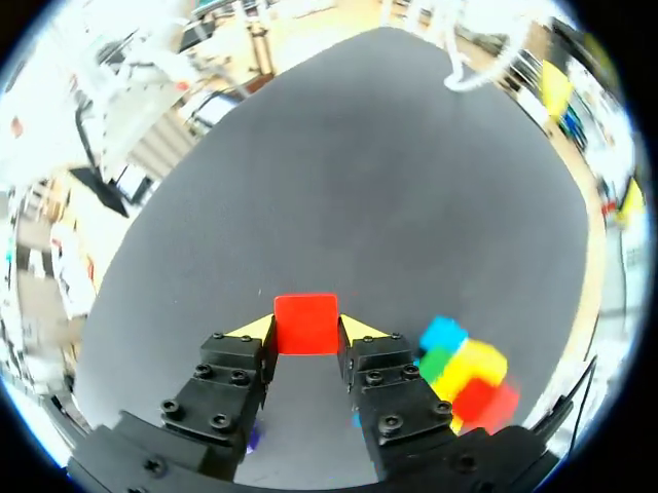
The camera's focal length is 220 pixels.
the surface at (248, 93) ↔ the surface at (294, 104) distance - 45.1 centimetres
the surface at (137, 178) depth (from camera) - 69.1 centimetres
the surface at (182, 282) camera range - 19.1 centimetres
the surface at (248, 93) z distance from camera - 53.8 centimetres
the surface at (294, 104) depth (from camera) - 23.2 centimetres
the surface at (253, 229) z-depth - 20.0 centimetres
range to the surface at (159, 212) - 21.0 centimetres
